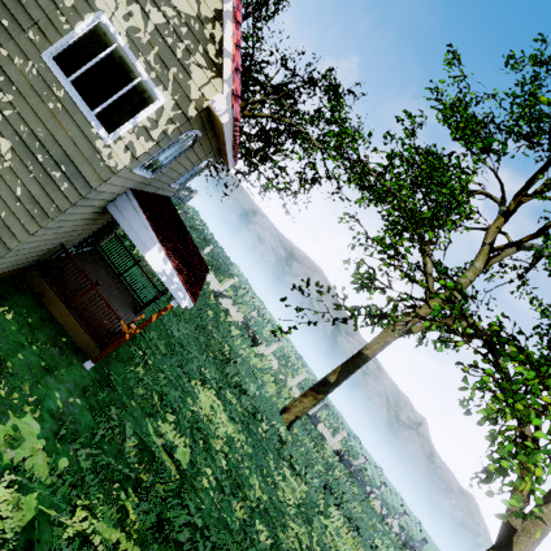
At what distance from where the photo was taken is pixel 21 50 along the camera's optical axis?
716 cm

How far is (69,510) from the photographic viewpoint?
722 centimetres

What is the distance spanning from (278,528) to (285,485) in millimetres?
4096

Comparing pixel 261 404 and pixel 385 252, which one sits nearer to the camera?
pixel 385 252

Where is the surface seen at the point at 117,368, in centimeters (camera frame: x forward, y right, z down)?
(1176, -455, 263)

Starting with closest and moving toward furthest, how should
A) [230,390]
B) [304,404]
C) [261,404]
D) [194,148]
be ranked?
[194,148] → [230,390] → [261,404] → [304,404]

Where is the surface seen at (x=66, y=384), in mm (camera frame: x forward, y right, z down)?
(9224, -4728, 2425)

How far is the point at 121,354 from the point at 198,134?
23.4ft

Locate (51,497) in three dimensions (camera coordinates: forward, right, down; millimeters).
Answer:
(7020, -3820, 3734)

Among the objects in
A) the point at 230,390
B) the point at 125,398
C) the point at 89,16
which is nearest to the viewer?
the point at 89,16

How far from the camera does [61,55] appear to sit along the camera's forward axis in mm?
7289

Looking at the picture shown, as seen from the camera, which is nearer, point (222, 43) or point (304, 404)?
point (222, 43)

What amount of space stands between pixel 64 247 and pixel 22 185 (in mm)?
2948

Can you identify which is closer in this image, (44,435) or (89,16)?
(89,16)

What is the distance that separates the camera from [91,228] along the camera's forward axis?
11.0 m

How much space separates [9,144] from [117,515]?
7.44m

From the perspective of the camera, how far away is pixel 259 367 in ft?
95.5

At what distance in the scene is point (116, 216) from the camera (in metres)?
9.74

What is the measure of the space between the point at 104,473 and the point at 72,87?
757 cm

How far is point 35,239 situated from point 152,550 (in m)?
6.71

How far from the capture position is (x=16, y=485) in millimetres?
6320

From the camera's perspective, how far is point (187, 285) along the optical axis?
10.5m

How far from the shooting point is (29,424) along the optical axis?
24.5ft
